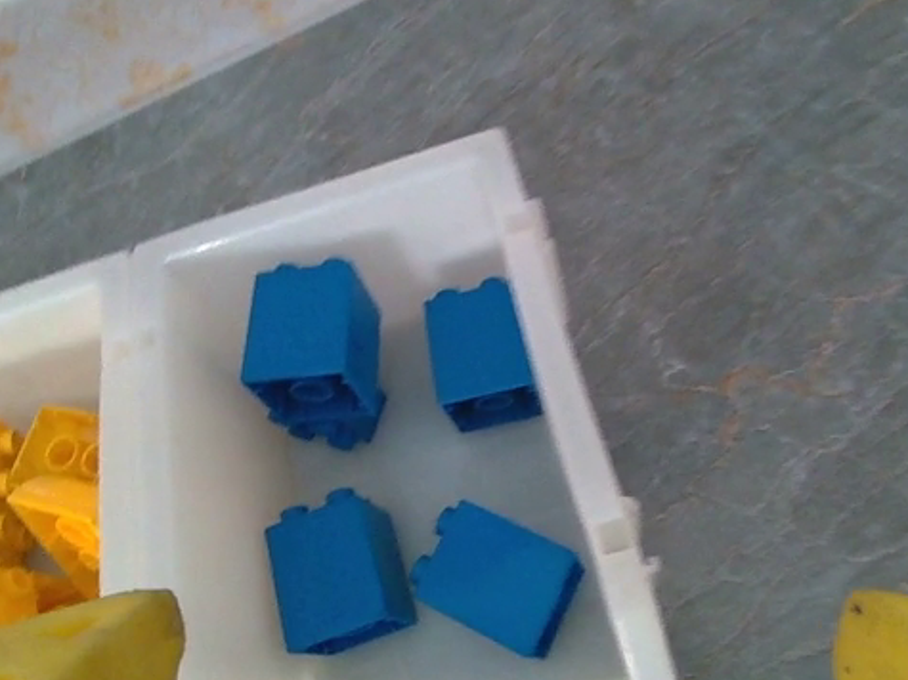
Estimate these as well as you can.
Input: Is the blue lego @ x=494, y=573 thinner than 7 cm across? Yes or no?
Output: Yes.
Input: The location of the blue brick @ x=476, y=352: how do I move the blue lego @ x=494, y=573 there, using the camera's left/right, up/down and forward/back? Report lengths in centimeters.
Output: left: 0.6, up: 6.3, forward: 2.9
